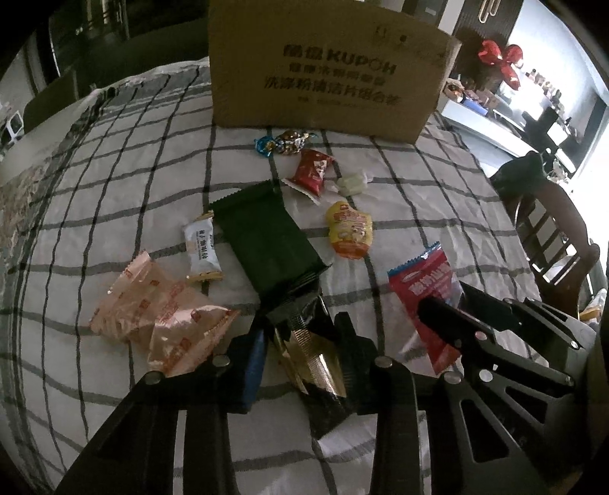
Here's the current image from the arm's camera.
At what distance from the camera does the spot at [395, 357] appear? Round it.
Looks like 14 centimeters.
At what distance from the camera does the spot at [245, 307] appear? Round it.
Looks like 14 centimeters.
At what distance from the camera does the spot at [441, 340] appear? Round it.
Looks like 12 centimeters.
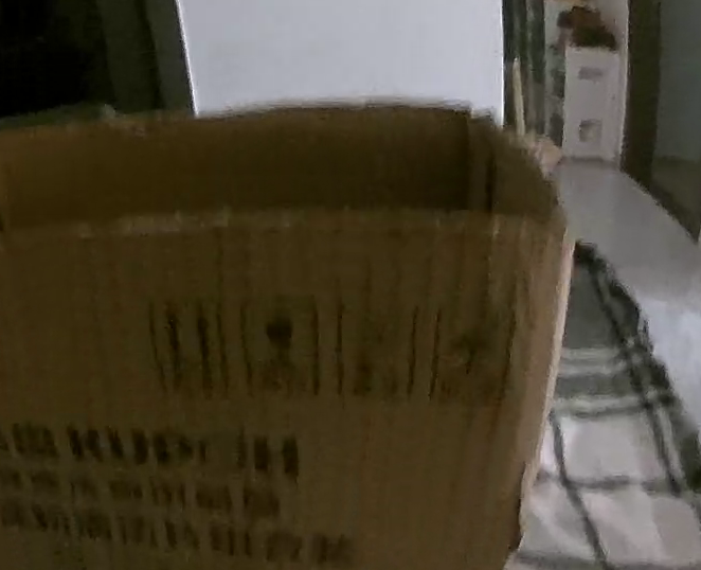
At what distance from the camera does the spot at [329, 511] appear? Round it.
Looks like 17 centimeters.
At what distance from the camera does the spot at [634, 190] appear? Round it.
Looks like 292 centimeters.
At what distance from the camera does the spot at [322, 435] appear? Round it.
Looks like 15 centimeters.
